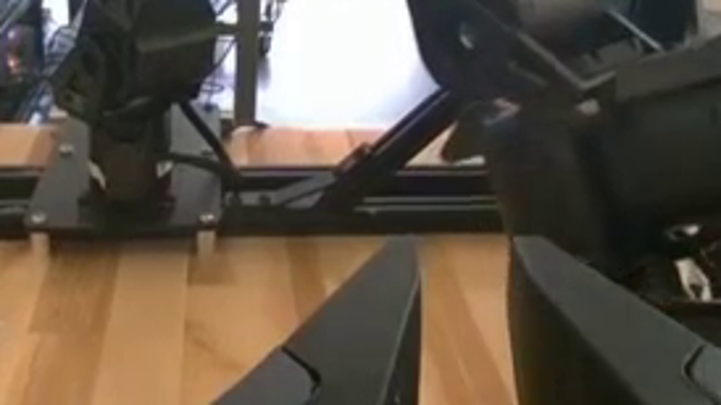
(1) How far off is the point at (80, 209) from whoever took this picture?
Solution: about 58.2 cm
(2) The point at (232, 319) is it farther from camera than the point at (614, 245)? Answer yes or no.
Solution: yes
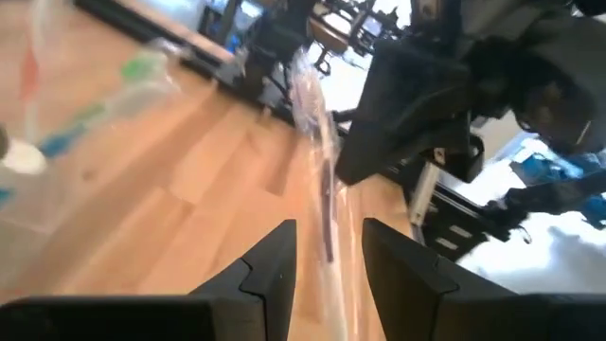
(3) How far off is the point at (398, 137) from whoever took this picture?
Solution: about 16.6 cm
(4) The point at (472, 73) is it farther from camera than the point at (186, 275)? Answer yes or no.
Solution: no
